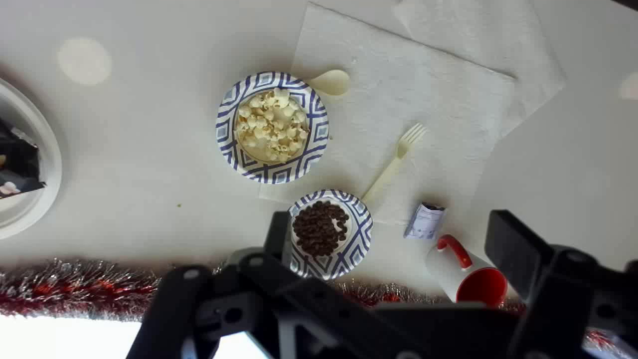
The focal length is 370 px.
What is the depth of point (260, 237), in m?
0.570
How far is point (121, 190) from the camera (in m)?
0.505
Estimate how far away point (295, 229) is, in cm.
57.7
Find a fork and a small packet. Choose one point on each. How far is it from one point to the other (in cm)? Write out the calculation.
Fork: at (394, 162), depth ≈ 57.8 cm
Small packet: at (425, 220), depth ≈ 60.5 cm
Gap across the image ≈ 11.1 cm
Depth gap = 60.5 − 57.8 = 2.7 cm
Total distance = √(gap across the image² + depth gap²) = √(11.1² + 2.7²) = 11.4 cm
